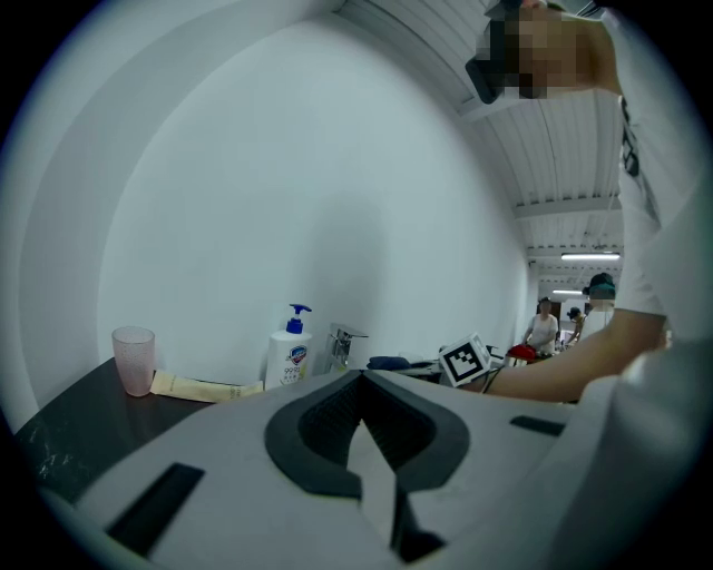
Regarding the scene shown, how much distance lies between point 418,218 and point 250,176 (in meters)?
0.558

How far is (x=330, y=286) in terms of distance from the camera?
0.416m

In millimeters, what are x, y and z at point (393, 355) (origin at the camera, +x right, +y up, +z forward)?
(123, -242, 547)

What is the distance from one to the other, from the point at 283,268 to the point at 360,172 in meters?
0.365

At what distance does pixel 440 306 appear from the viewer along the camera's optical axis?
0.697 meters

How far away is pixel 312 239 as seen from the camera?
386mm

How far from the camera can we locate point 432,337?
2.220ft

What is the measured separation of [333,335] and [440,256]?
581mm

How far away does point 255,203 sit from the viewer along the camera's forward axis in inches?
12.25

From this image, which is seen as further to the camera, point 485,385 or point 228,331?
point 228,331

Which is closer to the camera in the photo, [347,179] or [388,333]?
[347,179]

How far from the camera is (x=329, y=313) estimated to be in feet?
1.367

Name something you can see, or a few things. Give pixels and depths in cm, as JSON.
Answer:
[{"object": "faucet", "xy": [338, 349], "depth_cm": 34.1}]

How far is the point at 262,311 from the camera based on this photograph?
331mm

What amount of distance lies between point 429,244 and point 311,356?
0.584 m

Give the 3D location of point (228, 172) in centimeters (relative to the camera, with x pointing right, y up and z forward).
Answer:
(-28.1, 24.8, 27.1)

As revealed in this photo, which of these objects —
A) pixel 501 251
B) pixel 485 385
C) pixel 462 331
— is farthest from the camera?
pixel 501 251

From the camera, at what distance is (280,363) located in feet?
0.889
